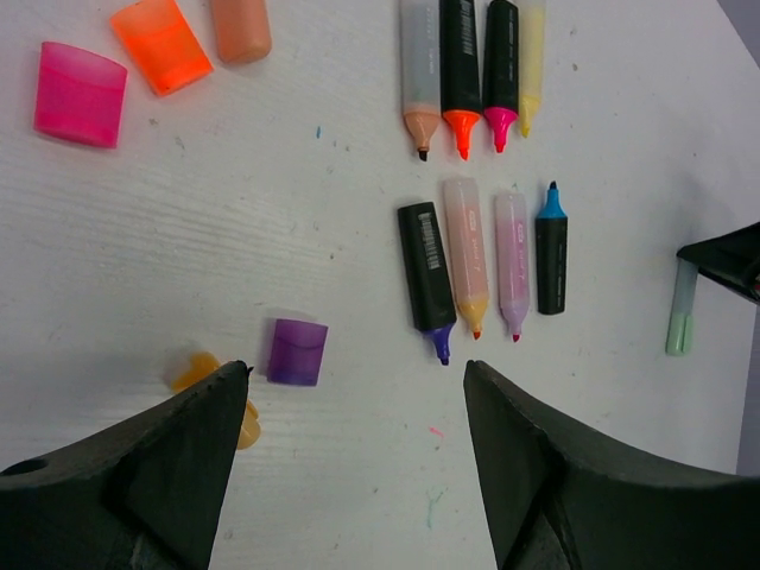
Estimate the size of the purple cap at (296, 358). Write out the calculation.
Physical size ≈ 3.0 cm
Opposite edges: (292, 384), (302, 322)
Size in pixels = √((302 − 292)² + (384 − 322)²) = 63 px
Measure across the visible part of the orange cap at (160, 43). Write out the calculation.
Physical size ≈ 2.5 cm
Opposite edges: (134, 59), (189, 27)
Size in pixels = √((189 − 134)² + (59 − 27)²) = 64 px
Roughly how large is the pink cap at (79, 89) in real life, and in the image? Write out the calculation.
Physical size ≈ 3.2 cm
Opposite edges: (73, 141), (85, 51)
Size in pixels = √((85 − 73)² + (141 − 51)²) = 91 px
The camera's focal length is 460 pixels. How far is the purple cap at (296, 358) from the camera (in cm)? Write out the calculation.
Depth = focal length × physical size ÷ size in pixels = 460 × 3.0 ÷ 63 = 21.9 cm
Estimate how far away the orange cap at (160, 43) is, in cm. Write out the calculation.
Depth = focal length × physical size ÷ size in pixels = 460 × 2.5 ÷ 64 = 18.0 cm
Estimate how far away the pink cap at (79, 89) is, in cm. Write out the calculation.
Depth = focal length × physical size ÷ size in pixels = 460 × 3.2 ÷ 91 = 16.2 cm
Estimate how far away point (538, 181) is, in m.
0.346
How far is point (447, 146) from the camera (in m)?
0.288
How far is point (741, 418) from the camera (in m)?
0.664
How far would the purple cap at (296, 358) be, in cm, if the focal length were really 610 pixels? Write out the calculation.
Depth = focal length × physical size ÷ size in pixels = 610 × 3.0 ÷ 63 = 29.0 cm
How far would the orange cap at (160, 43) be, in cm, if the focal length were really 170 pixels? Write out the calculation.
Depth = focal length × physical size ÷ size in pixels = 170 × 2.5 ÷ 64 = 6.6 cm
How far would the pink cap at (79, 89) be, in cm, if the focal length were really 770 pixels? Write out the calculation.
Depth = focal length × physical size ÷ size in pixels = 770 × 3.2 ÷ 91 = 27.1 cm
